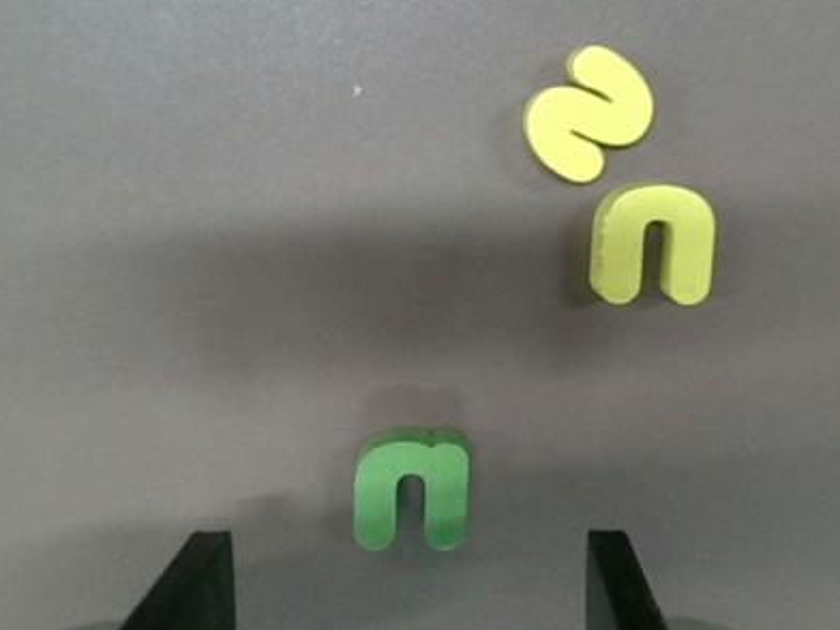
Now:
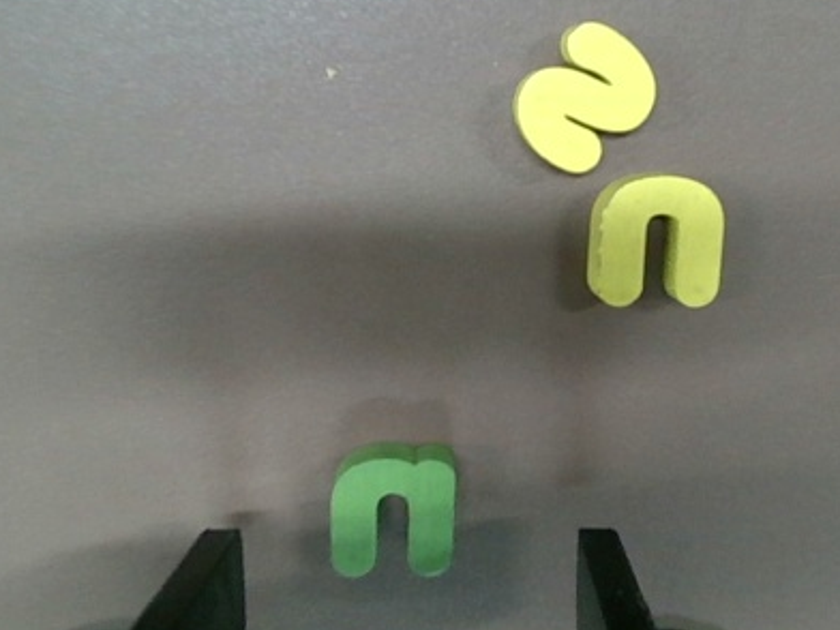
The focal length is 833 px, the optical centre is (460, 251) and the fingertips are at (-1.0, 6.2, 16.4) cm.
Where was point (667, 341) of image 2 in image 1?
[663, 336]
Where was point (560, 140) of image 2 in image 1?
[566, 152]
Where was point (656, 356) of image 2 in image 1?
[653, 350]
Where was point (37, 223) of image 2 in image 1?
[89, 226]
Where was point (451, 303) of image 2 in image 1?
[465, 300]
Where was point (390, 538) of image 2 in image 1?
[408, 515]
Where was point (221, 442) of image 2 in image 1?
[251, 427]
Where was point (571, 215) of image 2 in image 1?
[575, 220]
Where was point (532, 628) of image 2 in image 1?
[538, 600]
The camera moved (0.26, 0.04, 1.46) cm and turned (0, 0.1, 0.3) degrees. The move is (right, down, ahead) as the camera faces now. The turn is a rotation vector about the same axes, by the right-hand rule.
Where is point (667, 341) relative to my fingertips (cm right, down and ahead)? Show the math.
Same point in image 1: (663, 336)
Lens distortion: small
Corrected for the turn = (663, 336) rotated by (0, -0.1, -0.3) degrees = (662, 335)
Parallax in y = 335 - 341 = -6 px, too small to triangulate
Depth ~ 16.0 cm
Right of the camera = (x - centre x) * depth / focal length = (667 - 460) * 16.0 / 833 = 4.0 cm
Down from the camera = (y - centre y) * depth / focal length = (341 - 251) * 16.0 / 833 = 1.7 cm
Offset = (right, down, depth) - fingertips = (4.0, 1.7, 16.0) - (-1.0, 6.2, 16.4) = (5.0, -4.5, -0.4) cm
Between the fingers? no
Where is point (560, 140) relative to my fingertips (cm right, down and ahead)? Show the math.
Same point in image 1: (566, 152)
Lens distortion: small, but there's too little parallax to triangulate reliably
Depth ~ 14.5 cm
Right of the camera = (x - centre x) * depth / focal length = (560 - 460) * 14.5 / 833 = 1.7 cm
Down from the camera = (y - centre y) * depth / focal length = (140 - 251) * 14.5 / 833 = -1.9 cm
Offset = (right, down, depth) - fingertips = (1.7, -1.9, 14.5) - (-1.0, 6.2, 16.4) = (2.7, -8.1, -1.9) cm
Between the fingers? no
